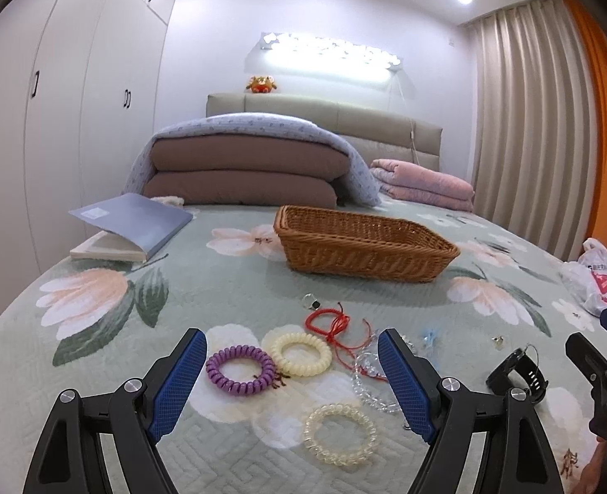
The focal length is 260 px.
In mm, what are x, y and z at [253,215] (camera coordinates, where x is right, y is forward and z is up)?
(-130, 665, 83)

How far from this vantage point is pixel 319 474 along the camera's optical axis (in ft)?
0.36

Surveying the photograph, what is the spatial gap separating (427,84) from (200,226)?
7.785ft

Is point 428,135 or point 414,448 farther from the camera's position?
point 428,135

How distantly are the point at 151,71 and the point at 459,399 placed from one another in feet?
7.81

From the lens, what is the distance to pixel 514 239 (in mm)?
917

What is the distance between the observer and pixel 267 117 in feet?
2.41

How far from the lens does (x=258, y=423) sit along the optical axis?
14.5 cm

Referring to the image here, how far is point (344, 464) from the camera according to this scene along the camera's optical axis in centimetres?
11.8

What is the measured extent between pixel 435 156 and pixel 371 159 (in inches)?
25.42

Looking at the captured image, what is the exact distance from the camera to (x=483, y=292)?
365 mm

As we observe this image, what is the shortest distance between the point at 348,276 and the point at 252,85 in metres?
1.90

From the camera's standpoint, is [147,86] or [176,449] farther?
[147,86]

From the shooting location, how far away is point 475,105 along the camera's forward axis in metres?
1.85

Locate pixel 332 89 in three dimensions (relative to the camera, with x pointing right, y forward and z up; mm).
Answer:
(243, 1823, 1294)

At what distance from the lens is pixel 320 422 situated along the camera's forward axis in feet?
0.49

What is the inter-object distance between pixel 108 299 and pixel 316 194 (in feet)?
2.16

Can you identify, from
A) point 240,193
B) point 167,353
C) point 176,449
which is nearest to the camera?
point 176,449

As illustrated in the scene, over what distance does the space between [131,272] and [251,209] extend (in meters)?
0.46

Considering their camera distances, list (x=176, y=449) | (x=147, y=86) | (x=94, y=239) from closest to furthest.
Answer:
(x=176, y=449)
(x=94, y=239)
(x=147, y=86)

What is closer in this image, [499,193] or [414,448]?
[414,448]

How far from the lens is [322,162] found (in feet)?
2.59

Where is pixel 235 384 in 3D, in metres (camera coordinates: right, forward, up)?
(-0.049, 0.165, -0.100)
